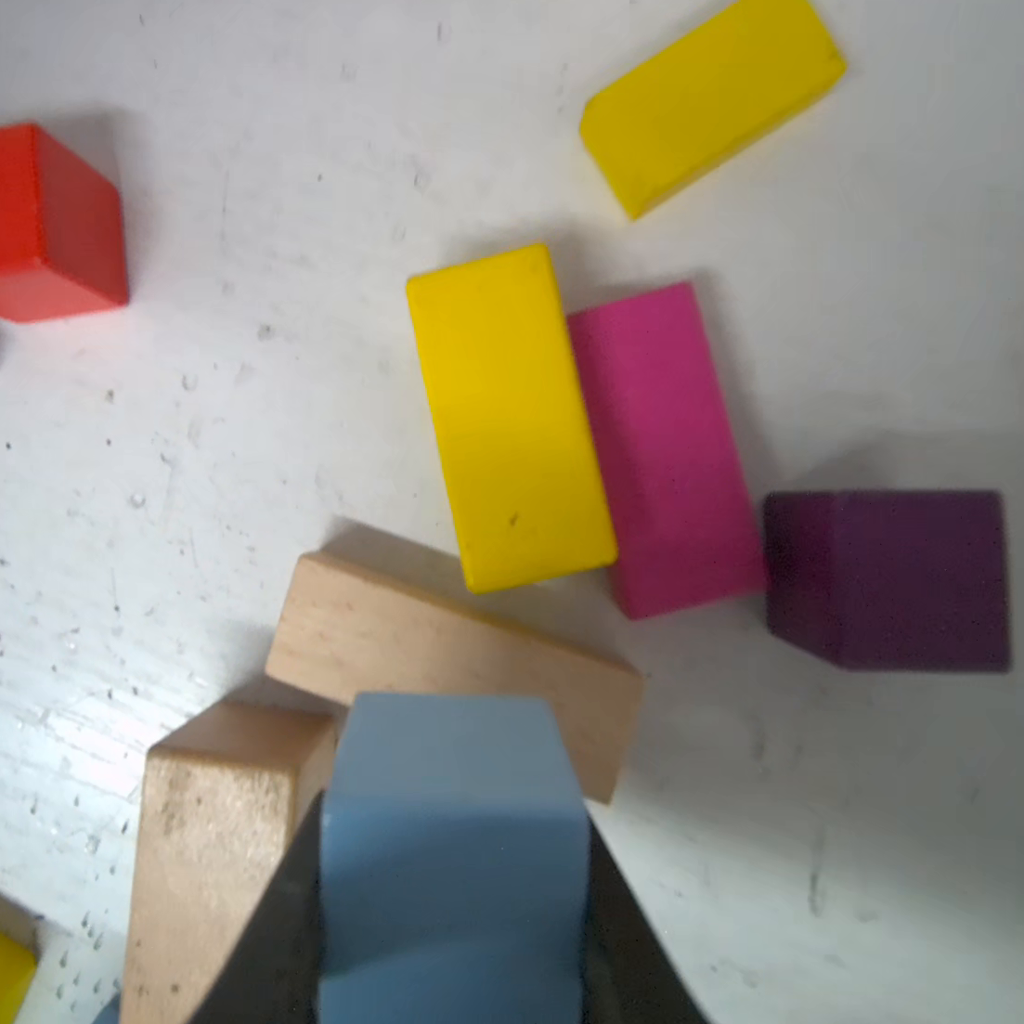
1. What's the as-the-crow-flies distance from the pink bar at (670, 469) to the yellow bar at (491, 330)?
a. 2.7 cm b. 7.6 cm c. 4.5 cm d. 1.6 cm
c.
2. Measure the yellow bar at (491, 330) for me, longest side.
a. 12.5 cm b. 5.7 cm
b.
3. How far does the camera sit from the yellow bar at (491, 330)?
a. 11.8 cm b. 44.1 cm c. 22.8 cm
a.
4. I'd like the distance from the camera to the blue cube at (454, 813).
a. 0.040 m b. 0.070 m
b.
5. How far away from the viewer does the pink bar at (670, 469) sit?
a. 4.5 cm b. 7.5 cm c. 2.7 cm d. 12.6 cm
d.
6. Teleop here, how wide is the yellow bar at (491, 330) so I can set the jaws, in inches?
1.1 in
